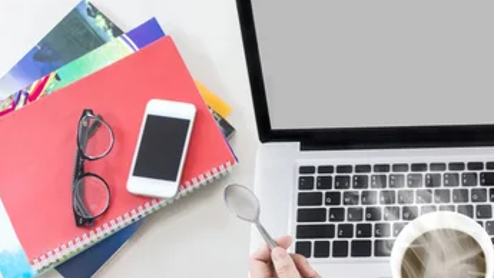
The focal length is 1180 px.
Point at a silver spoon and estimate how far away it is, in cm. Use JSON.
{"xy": [248, 211], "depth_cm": 114.6}
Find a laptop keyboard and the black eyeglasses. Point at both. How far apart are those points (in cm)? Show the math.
Laptop keyboard: at (415, 194), depth ~ 119.2 cm
Black eyeglasses: at (90, 182), depth ~ 122.2 cm
Difference in the image plane ~ 33.7 cm
Depth difference = 122.2 - 119.2 = 3.0 cm
Straight-line distance = sqrt(difference in the image plane**2 + depth difference**2) = sqrt(33.7**2 + 3.0**2) = 33.8 cm
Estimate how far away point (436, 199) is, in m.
1.190
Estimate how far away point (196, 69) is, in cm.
128.5
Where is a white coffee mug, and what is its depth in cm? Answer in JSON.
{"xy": [456, 225], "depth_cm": 105.2}
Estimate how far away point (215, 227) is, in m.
1.228
